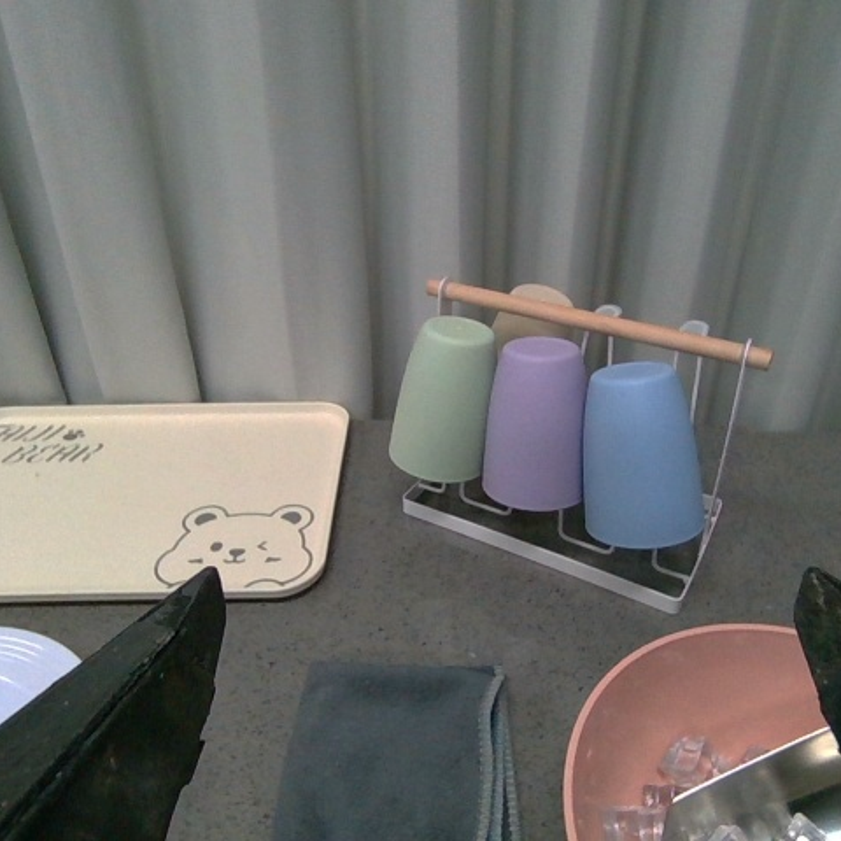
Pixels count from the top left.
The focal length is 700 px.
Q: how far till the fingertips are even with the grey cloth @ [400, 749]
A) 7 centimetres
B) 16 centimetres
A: B)
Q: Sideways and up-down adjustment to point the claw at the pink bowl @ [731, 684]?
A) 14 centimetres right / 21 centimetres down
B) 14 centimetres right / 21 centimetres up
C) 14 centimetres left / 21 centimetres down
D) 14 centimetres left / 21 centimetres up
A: A)
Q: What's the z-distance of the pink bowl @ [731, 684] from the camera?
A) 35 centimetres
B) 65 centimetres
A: A)
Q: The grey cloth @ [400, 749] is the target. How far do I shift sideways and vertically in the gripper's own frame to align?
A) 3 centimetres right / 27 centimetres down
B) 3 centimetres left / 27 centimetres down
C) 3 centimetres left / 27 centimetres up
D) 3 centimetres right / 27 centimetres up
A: B)
